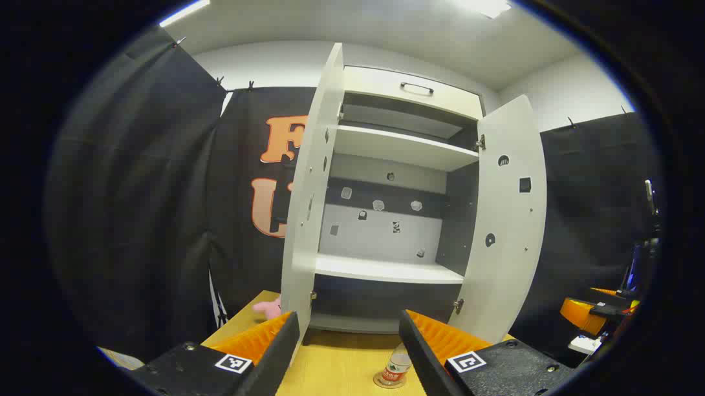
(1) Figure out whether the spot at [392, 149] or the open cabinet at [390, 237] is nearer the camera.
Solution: The spot at [392, 149].
